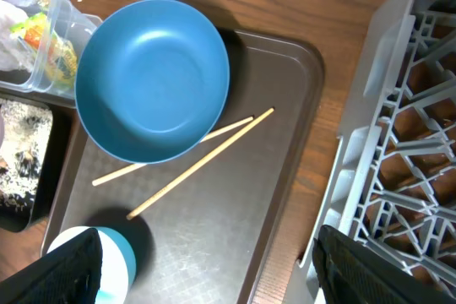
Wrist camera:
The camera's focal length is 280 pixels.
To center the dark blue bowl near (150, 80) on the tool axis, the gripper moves 2.9 inches left and 0.1 inches up.
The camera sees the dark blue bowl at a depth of 14.9 inches.
